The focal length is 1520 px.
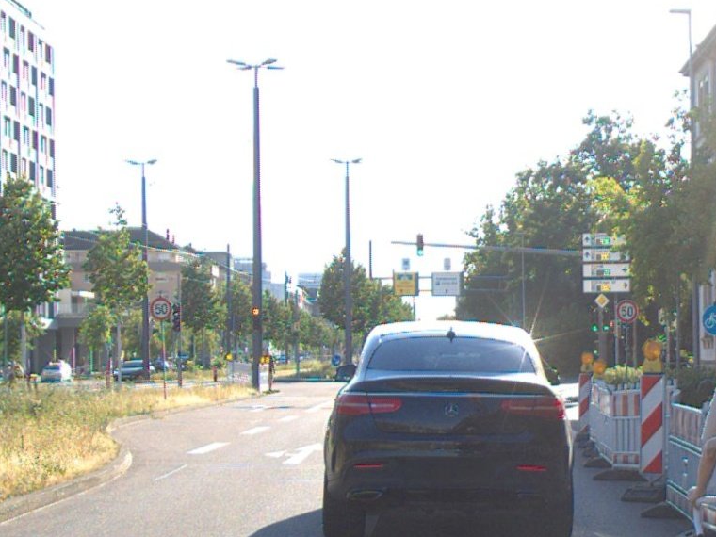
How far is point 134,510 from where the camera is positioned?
14.6 metres

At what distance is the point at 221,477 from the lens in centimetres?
1868

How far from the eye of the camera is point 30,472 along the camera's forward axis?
53.8ft

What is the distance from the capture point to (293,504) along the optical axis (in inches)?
592

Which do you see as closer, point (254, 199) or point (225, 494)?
point (225, 494)

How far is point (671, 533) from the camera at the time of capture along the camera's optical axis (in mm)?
12710

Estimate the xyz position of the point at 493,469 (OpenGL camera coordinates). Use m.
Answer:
(1.00, -1.41, -11.15)

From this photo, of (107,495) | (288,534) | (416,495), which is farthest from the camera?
(107,495)

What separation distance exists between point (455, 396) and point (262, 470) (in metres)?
8.98

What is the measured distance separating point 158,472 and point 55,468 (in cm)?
236

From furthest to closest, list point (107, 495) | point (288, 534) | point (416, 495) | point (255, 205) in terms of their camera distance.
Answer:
point (255, 205) > point (107, 495) > point (288, 534) > point (416, 495)

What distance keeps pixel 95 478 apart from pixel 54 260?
68.9 feet

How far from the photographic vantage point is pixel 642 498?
1576 cm

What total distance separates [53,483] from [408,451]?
595 cm

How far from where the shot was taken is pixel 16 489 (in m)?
15.3

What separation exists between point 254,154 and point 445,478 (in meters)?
49.8

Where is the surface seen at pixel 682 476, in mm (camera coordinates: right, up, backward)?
(2953, -1807, -13614)

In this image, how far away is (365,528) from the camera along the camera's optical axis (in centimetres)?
1236

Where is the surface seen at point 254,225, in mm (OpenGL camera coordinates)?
(-3959, 1570, -60362)

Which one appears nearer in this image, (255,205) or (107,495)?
(107,495)

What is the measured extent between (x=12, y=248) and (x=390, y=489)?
2708 centimetres

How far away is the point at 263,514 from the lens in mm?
13990

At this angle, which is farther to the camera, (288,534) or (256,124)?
(256,124)
